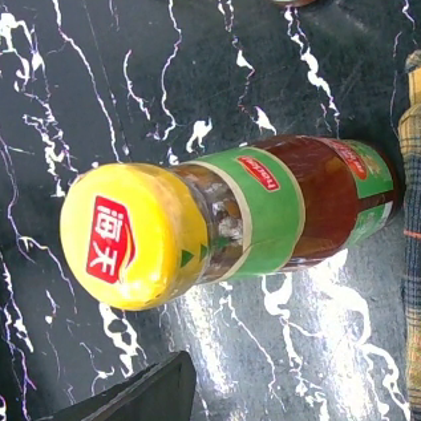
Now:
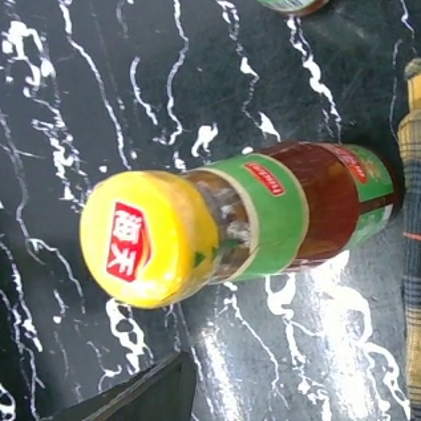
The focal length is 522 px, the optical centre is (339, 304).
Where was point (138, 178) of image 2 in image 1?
[122, 171]
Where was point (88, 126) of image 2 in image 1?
[79, 121]
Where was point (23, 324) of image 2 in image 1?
[14, 324]
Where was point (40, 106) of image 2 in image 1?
[30, 101]
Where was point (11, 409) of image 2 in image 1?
[2, 411]
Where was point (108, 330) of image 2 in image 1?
[101, 330]
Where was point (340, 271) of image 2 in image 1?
[338, 270]
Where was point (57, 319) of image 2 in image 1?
[49, 319]
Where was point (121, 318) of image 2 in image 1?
[114, 318]
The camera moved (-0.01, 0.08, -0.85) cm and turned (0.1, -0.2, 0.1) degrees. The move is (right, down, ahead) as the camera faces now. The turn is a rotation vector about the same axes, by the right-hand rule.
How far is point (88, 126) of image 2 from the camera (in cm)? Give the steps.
Same point in image 1: (79, 121)
Lens distortion: small
With the camera's turn undone = (79, 121) rotated by (-0.1, 0.2, -0.1) degrees = (81, 123)
Shift in x = 81 - 88 = -7 px, too small to triangulate
Depth by eye ~ 34.0 cm
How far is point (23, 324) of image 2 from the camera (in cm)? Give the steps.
Same point in image 1: (14, 324)
Lens distortion: too large to triangulate
Depth by eye ~ 40.6 cm
